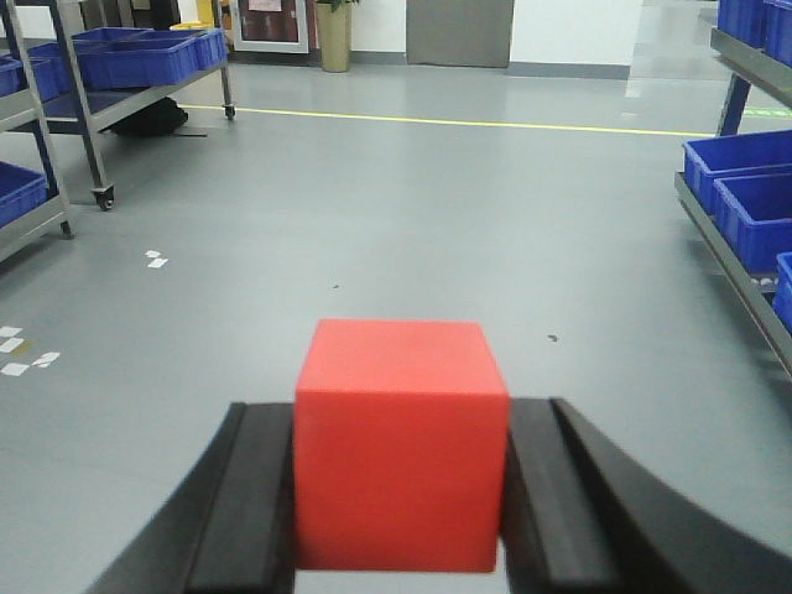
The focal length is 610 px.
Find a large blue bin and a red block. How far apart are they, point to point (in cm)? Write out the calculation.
Large blue bin: pixel (740, 223), depth ~ 171.4 cm
Red block: pixel (402, 405), depth ~ 9.4 cm
Difference in the image plane ~ 96.7 cm
Depth difference = 171.4 - 9.4 = 162.0 cm
Straight-line distance = sqrt(difference in the image plane**2 + depth difference**2) = sqrt(96.7**2 + 162.0**2) = 188.7 cm
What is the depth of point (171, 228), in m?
2.47
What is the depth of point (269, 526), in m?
0.08
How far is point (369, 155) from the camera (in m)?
3.23
